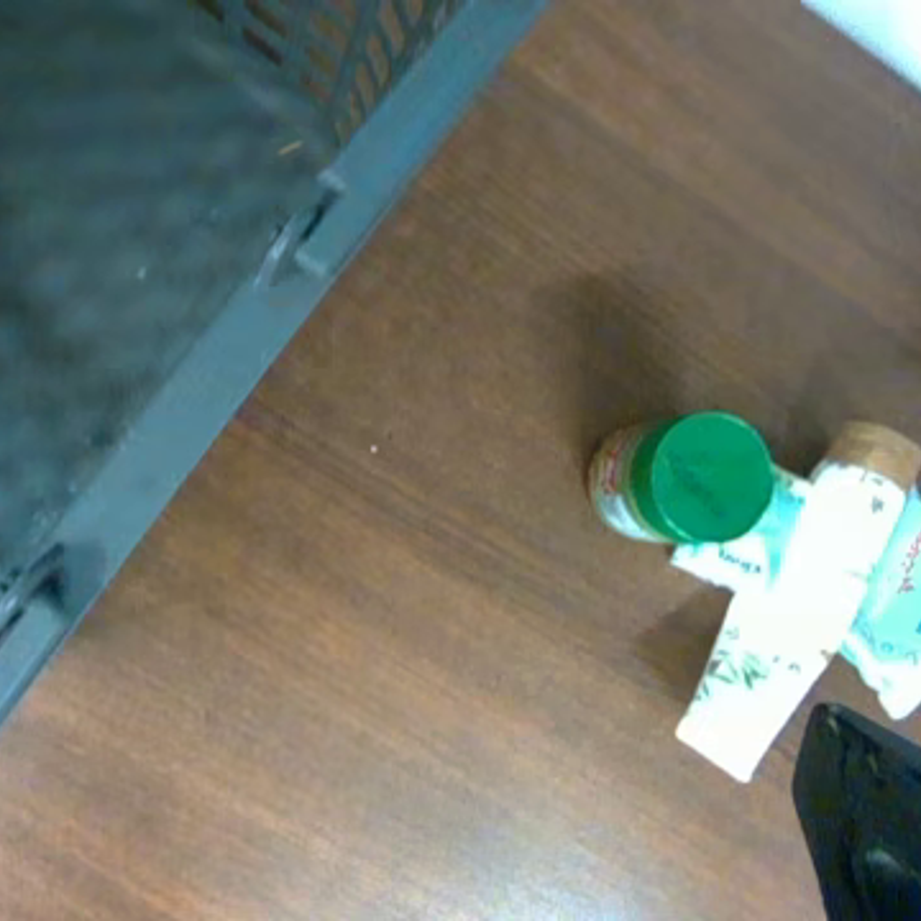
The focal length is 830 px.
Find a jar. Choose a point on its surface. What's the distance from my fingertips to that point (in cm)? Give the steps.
Where the fingertips would meet: pixel (386, 756), depth ≈ 9.5 cm
Jar: pixel (679, 482), depth ≈ 40.5 cm
Forward = object depth − fingertip depth = 40.5 − 9.5 = 31.0 cm
Right of the fingertips ≈ 14.0 cm
Down from the fingertips ≈ -2.4 cm
Total distance = √(forward² + right² + down²) = √(31.0² + 14.0² + (-2.4)²) = 34.1 cm
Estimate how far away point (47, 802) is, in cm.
42.8
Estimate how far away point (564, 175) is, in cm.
49.3
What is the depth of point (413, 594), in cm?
46.5
